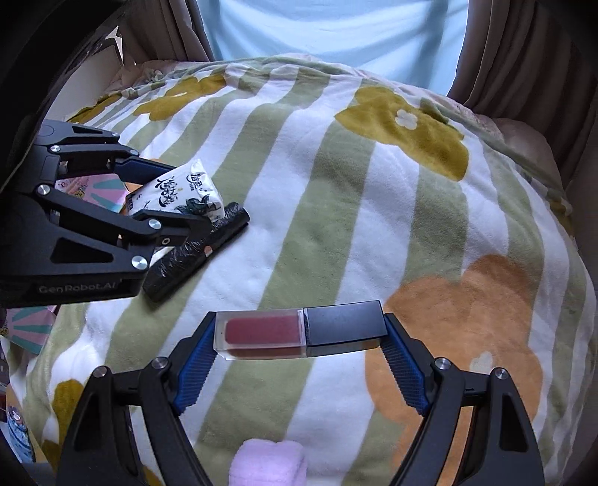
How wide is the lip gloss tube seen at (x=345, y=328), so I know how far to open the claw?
2.3 centimetres
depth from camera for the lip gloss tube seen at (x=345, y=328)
10.1 centimetres
